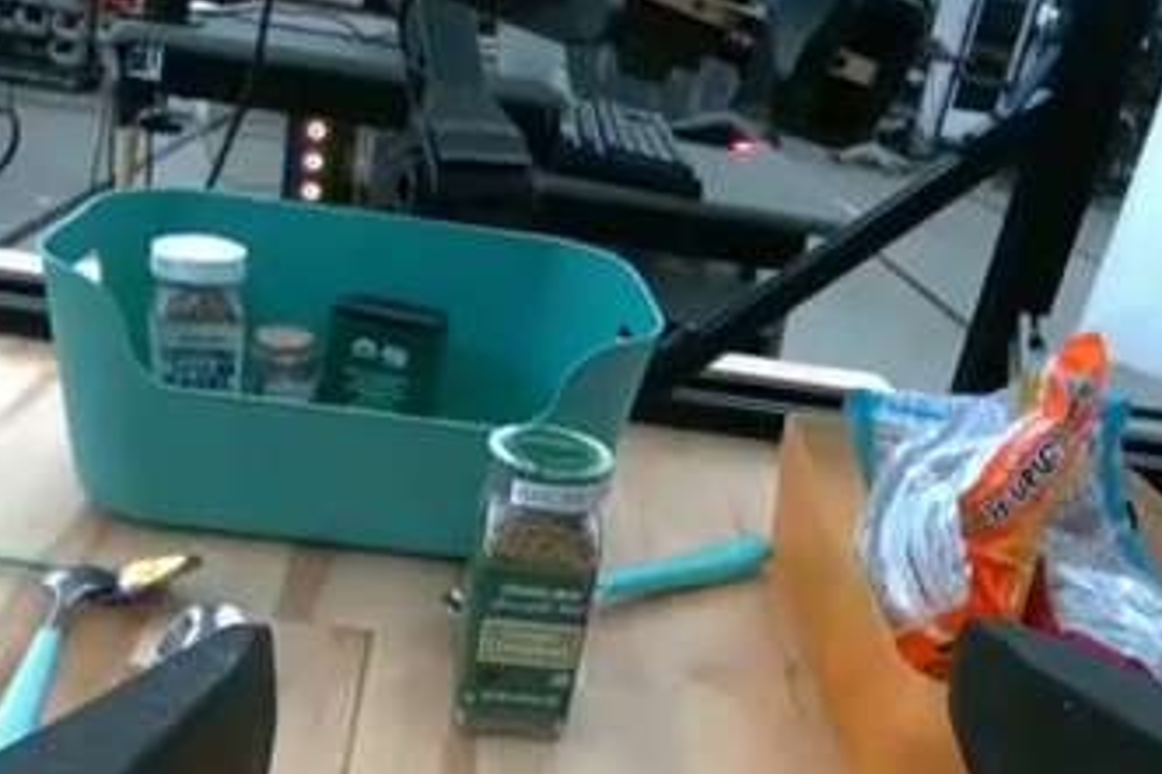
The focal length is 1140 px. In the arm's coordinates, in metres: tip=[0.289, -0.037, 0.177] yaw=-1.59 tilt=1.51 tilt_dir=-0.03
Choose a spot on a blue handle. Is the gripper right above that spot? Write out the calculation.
Blue handle: at (726, 562)
Going straight down, the gripper lands: below the image
Offset right in the image: about 0.119 m
Offset up in the image: about 0.394 m
Image right, in the arm's axes = (cos(yaw), sin(yaw)) = (cos(-1.59), sin(-1.59)) = (-0.019, -1.000)
Image up, in the arm's axes = (-sin(yaw), cos(yaw)) = (1.000, -0.019)
Move = offset right * image right + offset up * image up = 0.119 * (-0.019, -1.000) + 0.394 * (1.000, -0.019) = (0.392, -0.126) m
Goal = tip + move = (0.289, -0.037) + (0.392, -0.126) = (0.681, -0.163) m
Distance to move = sqrt(0.392^2 + (-0.126)^2) = 0.412 m
Lined up (within 0.02 m)? 0.412 >= 0.02, so no
